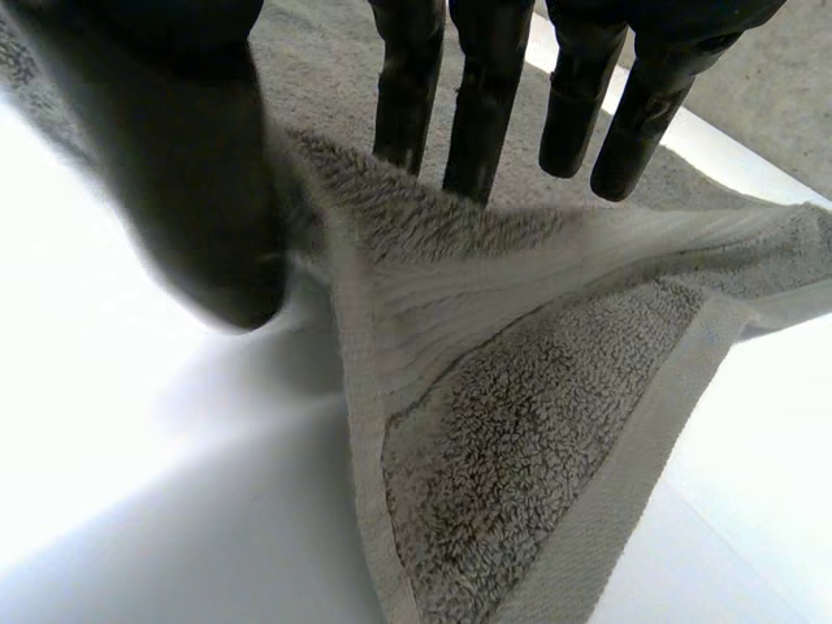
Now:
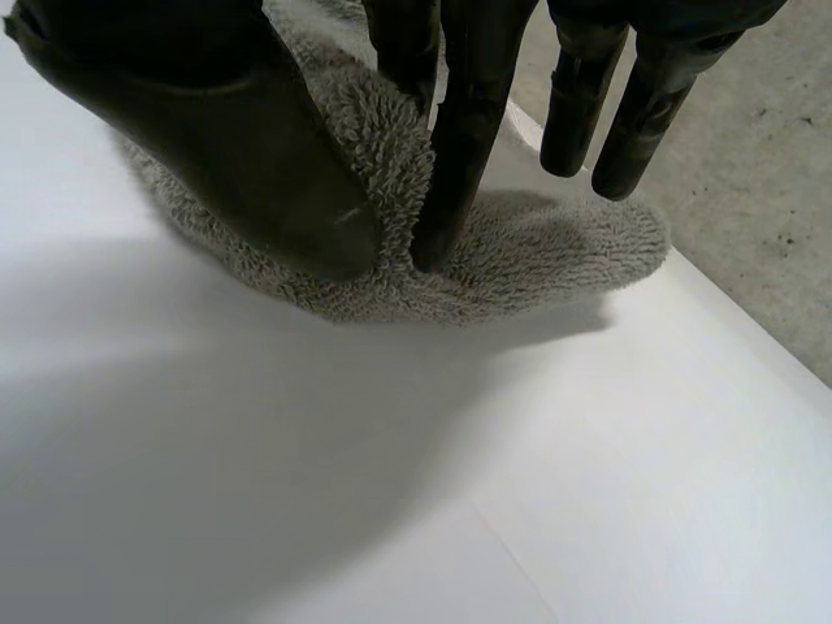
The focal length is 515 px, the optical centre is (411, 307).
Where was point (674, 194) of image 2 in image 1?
[725, 83]
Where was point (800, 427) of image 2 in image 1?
out of view
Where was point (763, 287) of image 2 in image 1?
[830, 161]
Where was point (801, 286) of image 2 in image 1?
out of view
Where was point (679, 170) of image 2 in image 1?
[728, 58]
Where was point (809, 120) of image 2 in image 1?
out of view
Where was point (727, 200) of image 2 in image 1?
[783, 79]
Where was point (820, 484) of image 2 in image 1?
out of view
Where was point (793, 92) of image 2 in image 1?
out of view
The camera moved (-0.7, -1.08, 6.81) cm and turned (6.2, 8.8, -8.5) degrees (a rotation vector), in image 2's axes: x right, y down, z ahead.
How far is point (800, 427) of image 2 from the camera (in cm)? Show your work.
Same point in image 1: out of view, so can't triangulate
Depth ≈ 31.2 cm
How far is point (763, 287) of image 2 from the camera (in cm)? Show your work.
Same point in image 1: (830, 161)
Lens distortion: small
Without the rotation = (830, 161) rotated by (-6.2, -8.8, 8.5) degrees = (717, 281)
Parallax in x = 717 - 763 = -46 px
Pixels from centre = 717 - 411 = 306 px
Depth = (focal length * move right - pixels from centre * move ahead) / parallax = (515 * (-0.7) - 306 * 6.81) / (-46) = (-360.5 - 2083.86) / (-46) = -2444.36 / (-46) = 53.1 cm
